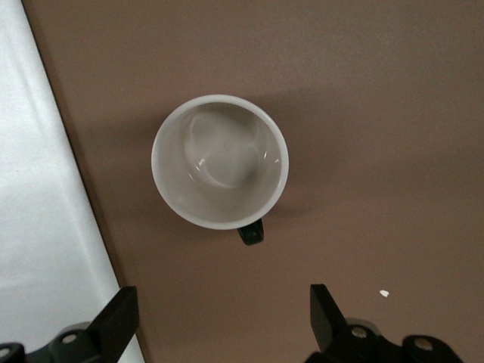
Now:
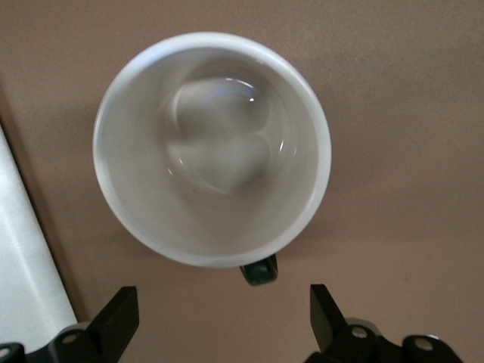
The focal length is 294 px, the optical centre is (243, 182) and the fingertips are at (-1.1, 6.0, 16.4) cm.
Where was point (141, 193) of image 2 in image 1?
[176, 187]
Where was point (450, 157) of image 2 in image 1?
[384, 158]
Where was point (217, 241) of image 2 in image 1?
[224, 215]
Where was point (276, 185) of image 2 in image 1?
[262, 180]
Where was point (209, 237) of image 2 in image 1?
[219, 213]
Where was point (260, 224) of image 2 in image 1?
[251, 204]
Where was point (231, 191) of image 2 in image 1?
[232, 185]
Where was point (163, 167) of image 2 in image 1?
[186, 172]
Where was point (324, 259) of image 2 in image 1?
[299, 231]
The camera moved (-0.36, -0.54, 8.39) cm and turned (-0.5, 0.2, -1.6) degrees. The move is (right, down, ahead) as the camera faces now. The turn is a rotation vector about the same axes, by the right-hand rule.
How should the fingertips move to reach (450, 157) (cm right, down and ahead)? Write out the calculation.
Match in image 1: (384, 158)
Lens distortion: small
Corrected for the turn = (384, 158) rotated by (0.5, -0.2, 1.6) degrees = (383, 159)
Parallax in x = 383 - 450 = -67 px
Pixels from centre = 383 - 243 = 140 px
Depth = (focal length · move right - pixels from centre · move ahead) / parallax = (294 · (-0.36) - 140 · 8.39) / (-67) = (-105.84 - 1174.6) / (-67) = -1280.44 / (-67) = 19.1 cm
Right of the camera ≈ 13.6 cm
Down from the camera ≈ -1.7 cm
Offset = (right, down, depth) - fingertips = (13.6, -1.7, 19.1) - (-1.1, 6.0, 16.4) = (14.7, -7.7, 2.7) cm
Is that point where the fingertips would close? no
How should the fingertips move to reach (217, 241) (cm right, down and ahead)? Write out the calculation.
Match in image 1: (224, 215)
Lens distortion: small
Corrected for the turn = (224, 215) rotated by (0.5, -0.2, 1.6) degrees = (222, 212)
Parallax in y = 212 - 241 = -29 px
Pixels from centre = 212 - 182 = 30 px
Depth = (focal length · move down - pixels from centre · move ahead) / parallax = (294 · (-0.54) - 30 · 8.39) / (-29) = (-158.76 - 251.7) / (-29) = -410.46 / (-29) = 14.2 cm
Right of the camera = (x - centre x) · depth / focal length = (217 - 243) · 14.2 / 294 = -1.3 cm
Down from the camera = (y - centre y) · depth / focal length = (241 - 182) · 14.2 / 294 = 2.8 cm
Offset = (right, down, depth) - fingertips = (-1.3, 2.8, 14.2) - (-1.1, 6.0, 16.4) = (-0.2, -3.2, -2.2) cm
Is that point where the fingertips would close? no
